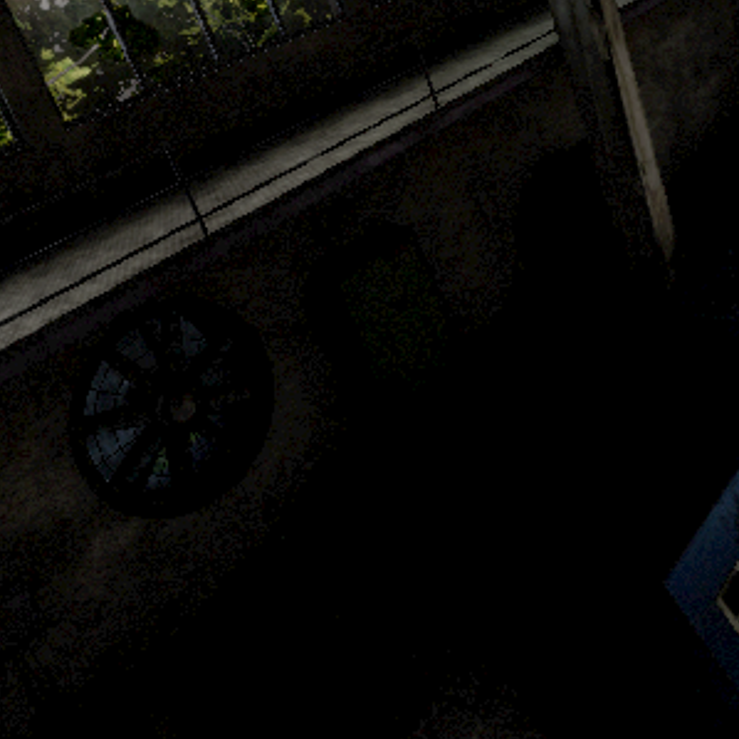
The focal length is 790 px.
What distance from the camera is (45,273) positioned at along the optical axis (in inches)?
252

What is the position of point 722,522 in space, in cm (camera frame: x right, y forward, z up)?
(215, 487, -87)

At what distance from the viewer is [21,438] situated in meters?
7.45

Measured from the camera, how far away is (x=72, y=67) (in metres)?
13.0

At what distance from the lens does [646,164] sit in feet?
26.5

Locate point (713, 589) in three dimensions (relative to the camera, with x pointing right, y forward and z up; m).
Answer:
(1.99, 4.71, -1.21)

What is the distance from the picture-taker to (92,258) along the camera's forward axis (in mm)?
6257

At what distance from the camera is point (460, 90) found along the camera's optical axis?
7172mm

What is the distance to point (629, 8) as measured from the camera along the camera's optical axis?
8.41 m

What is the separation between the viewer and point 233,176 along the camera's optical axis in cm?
733

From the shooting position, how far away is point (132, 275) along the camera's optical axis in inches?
208
